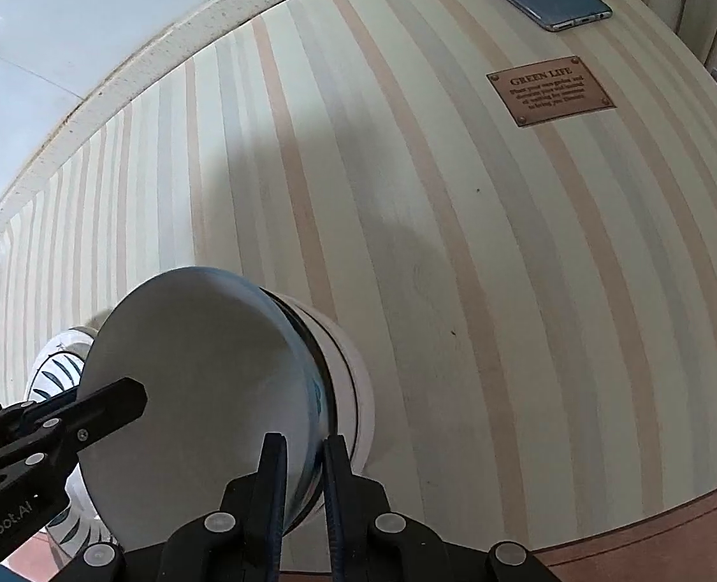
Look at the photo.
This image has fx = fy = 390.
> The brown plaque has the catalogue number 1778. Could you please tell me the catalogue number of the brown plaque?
The brown plaque's catalogue number is 1778.
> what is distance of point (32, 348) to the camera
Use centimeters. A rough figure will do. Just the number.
34
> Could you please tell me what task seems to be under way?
Stacking or unstacking dishes
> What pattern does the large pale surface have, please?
Stripes in muted colours
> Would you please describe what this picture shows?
Black gripper fingers are at the rim of a pale bowl among other dishes on a striped surface, with a small brown plaque and part of a phone-like device near the top.
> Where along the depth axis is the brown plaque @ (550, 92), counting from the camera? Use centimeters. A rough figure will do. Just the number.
21
